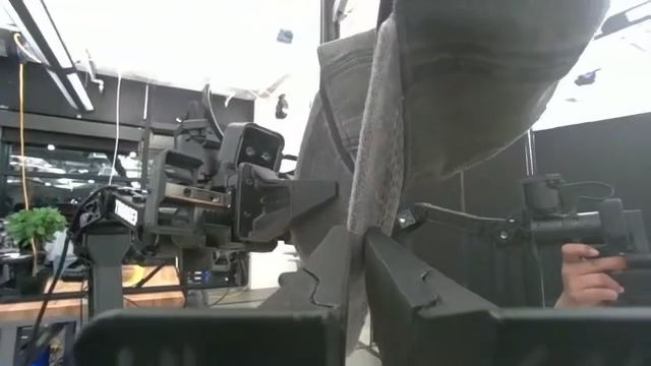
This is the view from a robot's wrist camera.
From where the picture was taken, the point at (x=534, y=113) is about 12.0 cm away.
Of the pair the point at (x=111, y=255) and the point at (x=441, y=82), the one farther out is the point at (x=111, y=255).
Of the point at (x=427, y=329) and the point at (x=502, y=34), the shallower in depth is the point at (x=427, y=329).
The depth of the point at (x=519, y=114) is 12.0 cm.
